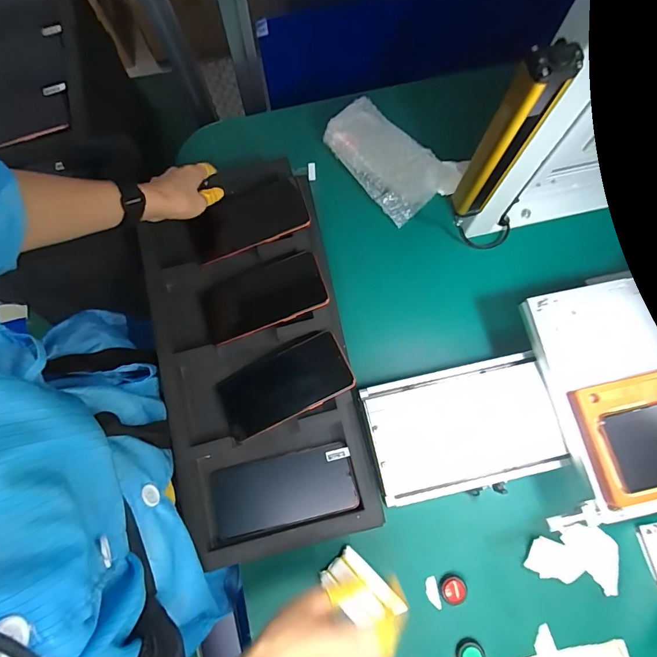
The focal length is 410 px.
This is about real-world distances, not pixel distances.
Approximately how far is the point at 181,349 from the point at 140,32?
4.183ft

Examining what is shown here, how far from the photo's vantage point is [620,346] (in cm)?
45.1

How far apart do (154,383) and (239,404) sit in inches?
6.52

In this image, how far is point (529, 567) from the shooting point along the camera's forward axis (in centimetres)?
48.4

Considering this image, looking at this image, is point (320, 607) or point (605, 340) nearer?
point (320, 607)

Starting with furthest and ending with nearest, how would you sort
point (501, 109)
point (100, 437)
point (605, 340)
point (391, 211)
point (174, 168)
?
point (391, 211) > point (174, 168) > point (605, 340) > point (501, 109) > point (100, 437)

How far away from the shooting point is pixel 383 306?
60.8 cm

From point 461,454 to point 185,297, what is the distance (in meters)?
0.382

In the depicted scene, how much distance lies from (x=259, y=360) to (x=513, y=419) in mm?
306

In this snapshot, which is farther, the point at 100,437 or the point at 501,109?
the point at 501,109

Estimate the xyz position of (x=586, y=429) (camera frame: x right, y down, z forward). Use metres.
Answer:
(0.256, 0.100, 0.412)

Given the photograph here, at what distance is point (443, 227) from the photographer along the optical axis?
23.54 inches

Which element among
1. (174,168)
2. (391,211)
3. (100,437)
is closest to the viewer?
(100,437)

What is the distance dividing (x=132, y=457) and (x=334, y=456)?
21.6 centimetres

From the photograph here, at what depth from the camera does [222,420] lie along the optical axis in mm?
501

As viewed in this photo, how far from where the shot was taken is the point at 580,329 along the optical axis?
0.454 m

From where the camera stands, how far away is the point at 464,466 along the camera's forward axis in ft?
1.472

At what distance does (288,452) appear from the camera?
0.489m

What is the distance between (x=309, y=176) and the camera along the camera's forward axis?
0.625 meters

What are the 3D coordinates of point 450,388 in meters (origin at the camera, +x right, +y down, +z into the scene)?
(0.138, 0.069, 0.470)

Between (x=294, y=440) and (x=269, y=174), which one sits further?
(x=269, y=174)

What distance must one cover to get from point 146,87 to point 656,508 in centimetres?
107.3

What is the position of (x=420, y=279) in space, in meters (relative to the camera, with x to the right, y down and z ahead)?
(0.132, -0.070, 0.597)
